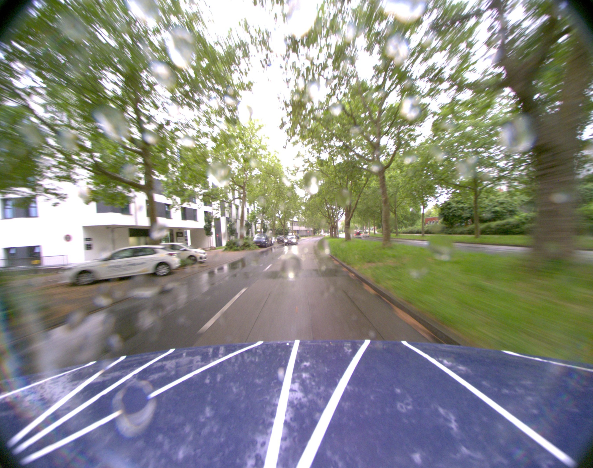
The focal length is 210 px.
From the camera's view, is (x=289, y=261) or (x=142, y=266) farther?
(x=289, y=261)

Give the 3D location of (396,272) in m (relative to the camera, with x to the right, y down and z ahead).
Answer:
(3.83, 1.38, 8.09)

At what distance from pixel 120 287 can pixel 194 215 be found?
97.1 feet

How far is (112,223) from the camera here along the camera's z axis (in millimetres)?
21224

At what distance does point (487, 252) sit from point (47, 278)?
29.2m

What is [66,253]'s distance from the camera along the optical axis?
2100 centimetres

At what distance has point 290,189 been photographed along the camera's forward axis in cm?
3612

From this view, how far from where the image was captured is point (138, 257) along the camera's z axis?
9072mm

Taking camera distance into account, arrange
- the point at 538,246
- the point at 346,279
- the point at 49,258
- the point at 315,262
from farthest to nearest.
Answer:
the point at 49,258 > the point at 315,262 > the point at 346,279 > the point at 538,246

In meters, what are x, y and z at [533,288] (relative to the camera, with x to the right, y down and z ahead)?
(4.96, 1.09, 4.37)

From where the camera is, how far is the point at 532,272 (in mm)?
4527

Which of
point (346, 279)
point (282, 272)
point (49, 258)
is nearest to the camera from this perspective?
point (346, 279)

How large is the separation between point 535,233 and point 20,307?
37.5 feet

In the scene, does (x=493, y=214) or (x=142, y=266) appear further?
(x=493, y=214)

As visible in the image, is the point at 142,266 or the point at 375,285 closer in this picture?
the point at 375,285

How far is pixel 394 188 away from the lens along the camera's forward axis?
111 feet

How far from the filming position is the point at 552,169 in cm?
416

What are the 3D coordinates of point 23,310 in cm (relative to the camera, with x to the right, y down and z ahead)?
(-612, 165, 465)

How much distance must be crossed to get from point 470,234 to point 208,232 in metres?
40.6

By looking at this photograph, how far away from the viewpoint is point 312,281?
831cm

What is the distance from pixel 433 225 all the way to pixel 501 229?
3012cm

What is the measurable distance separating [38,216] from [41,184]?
1352cm

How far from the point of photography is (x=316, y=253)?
2027cm
